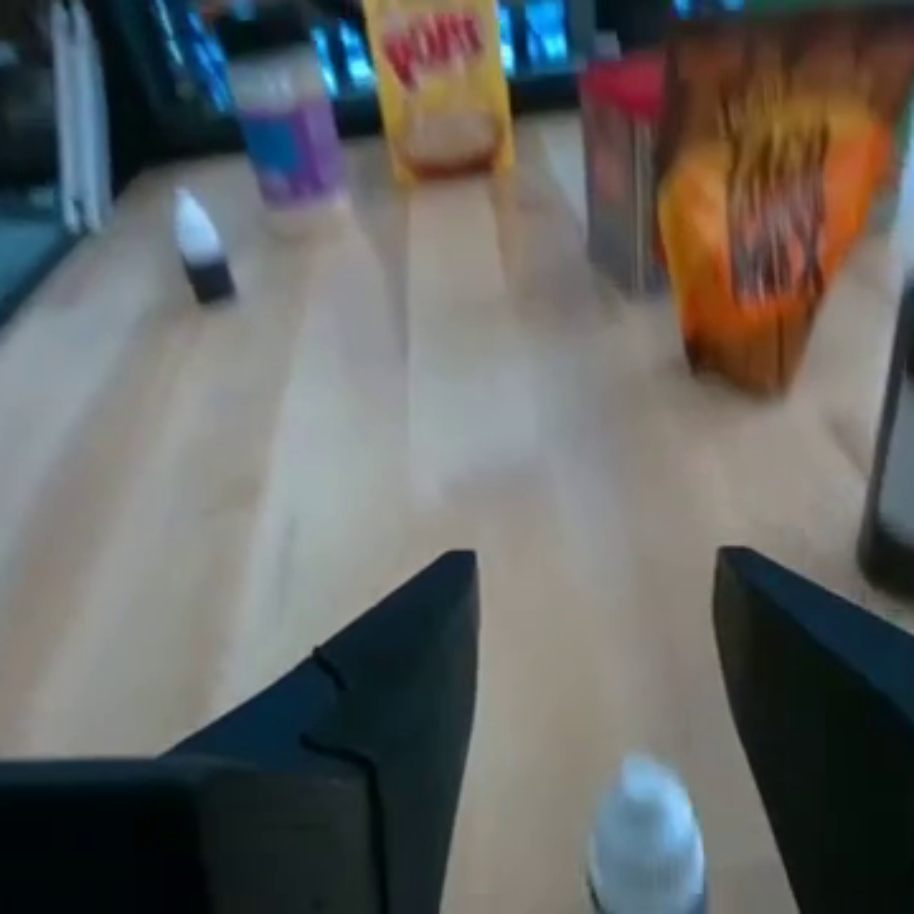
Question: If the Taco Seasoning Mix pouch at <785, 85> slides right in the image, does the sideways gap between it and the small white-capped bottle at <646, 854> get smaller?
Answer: no

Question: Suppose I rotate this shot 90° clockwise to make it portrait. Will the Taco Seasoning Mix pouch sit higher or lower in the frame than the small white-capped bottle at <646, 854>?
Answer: lower

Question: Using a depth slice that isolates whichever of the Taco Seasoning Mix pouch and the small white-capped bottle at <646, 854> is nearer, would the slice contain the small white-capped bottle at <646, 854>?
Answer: yes

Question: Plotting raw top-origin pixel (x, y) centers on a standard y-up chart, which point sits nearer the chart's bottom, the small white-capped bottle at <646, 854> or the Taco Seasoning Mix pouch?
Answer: the Taco Seasoning Mix pouch

